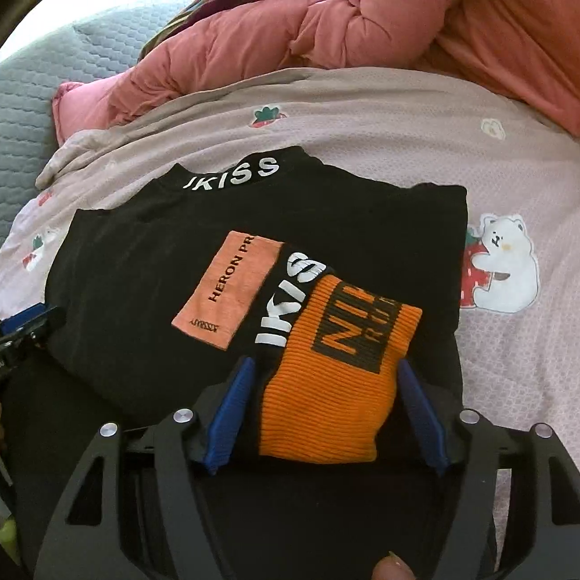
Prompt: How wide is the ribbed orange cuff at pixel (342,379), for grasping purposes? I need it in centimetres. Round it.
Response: 5 cm.

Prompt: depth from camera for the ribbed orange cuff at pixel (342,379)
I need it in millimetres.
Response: 106 mm.

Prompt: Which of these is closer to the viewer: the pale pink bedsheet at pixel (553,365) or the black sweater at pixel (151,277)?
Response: The pale pink bedsheet.

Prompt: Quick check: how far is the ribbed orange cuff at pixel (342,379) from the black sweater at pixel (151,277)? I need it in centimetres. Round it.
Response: 15 cm.

